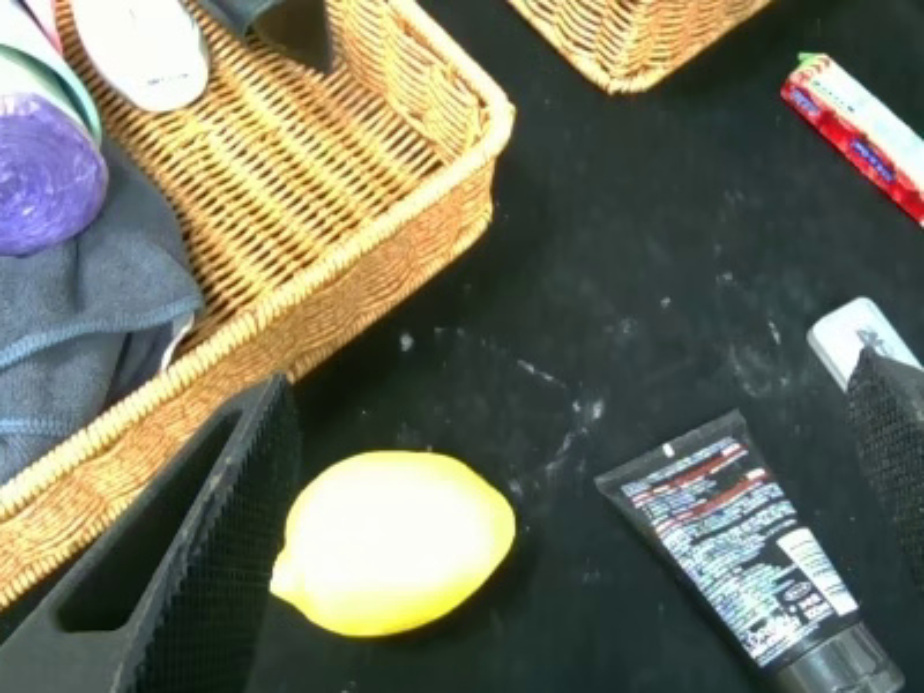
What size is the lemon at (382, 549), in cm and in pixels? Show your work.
True span ≈ 7.3 cm
Edge pixels: (321, 626), (454, 460)
Apparent span = √((454 - 321)² + (626 - 460)²) = 213 px
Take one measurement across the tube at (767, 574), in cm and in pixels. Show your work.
True span ≈ 5.1 cm
Edge pixels: (708, 611), (816, 544)
Apparent span = √((816 - 708)² + (611 - 544)²) = 127 px
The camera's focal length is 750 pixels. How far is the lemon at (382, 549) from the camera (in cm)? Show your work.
Depth = focal length · true span / apparent span = 750 · 7.3 / 213 = 25.7 cm
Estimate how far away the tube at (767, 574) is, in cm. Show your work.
Depth = focal length · true span / apparent span = 750 · 5.1 / 127 = 30.1 cm
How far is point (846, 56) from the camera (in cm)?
43.4
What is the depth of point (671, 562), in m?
0.306
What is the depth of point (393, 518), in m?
0.256
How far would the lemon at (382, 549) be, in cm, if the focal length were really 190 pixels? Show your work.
Depth = focal length · true span / apparent span = 190 · 7.3 / 213 = 6.5 cm
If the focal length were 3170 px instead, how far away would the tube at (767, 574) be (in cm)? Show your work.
Depth = focal length · true span / apparent span = 3170 · 5.1 / 127 = 127.3 cm
